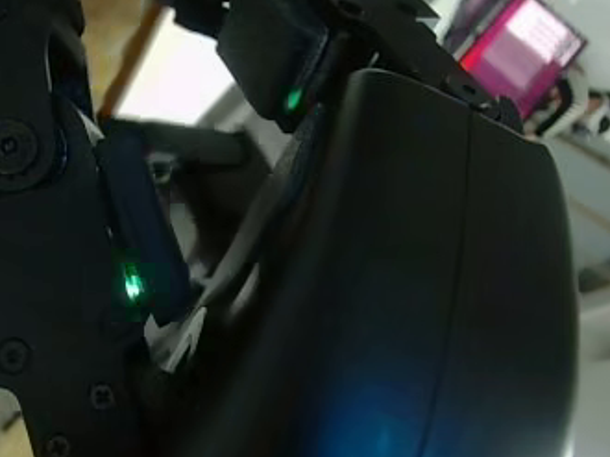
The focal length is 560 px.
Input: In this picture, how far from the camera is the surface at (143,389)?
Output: Looks like 7.2 cm.
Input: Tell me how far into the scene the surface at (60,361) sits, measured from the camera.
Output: I'd say 6.8 cm.
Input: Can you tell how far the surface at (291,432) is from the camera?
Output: Roughly 5.7 cm.
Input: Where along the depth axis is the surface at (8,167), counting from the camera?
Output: The camera is 6.7 cm from the surface at (8,167).
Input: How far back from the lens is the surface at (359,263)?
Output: Close to 6.3 cm.
